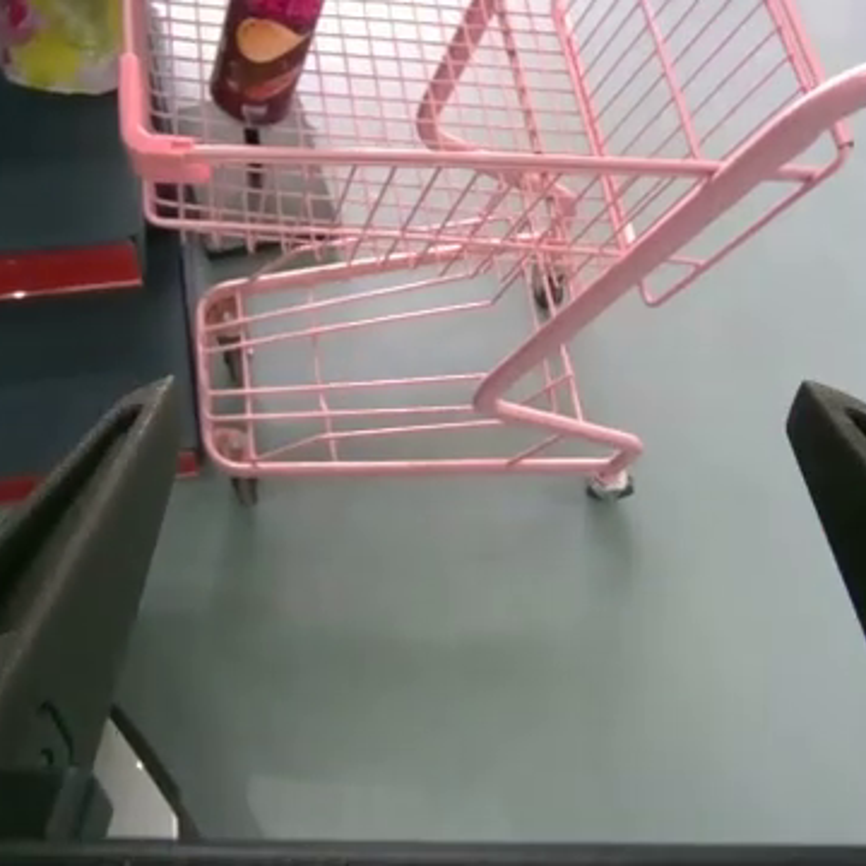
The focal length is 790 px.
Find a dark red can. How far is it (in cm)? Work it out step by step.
Location: (268, 92)
Edges: (220, 47), (302, 67)
Span in pixels = √((302 - 220)² + (67 - 47)²) = 84 px
Actual span ≈ 6.2 cm
Depth = focal length · actual span / span in pixels = 790 · 6.2 / 84 = 58.3 cm
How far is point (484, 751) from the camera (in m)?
1.13
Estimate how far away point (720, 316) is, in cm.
141.6
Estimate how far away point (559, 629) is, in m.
1.20
